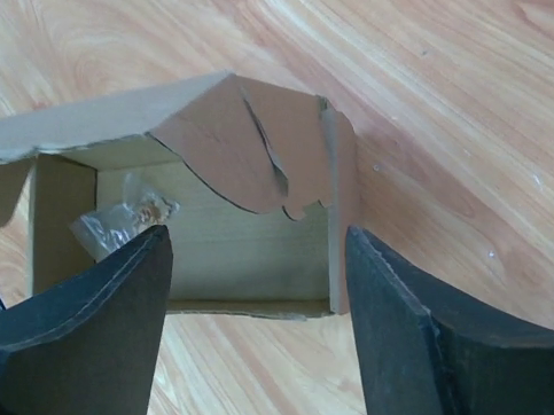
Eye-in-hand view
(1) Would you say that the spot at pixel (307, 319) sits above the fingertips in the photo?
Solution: No.
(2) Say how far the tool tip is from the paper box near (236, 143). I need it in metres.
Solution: 0.032 metres.
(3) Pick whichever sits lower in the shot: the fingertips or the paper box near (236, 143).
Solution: The fingertips.
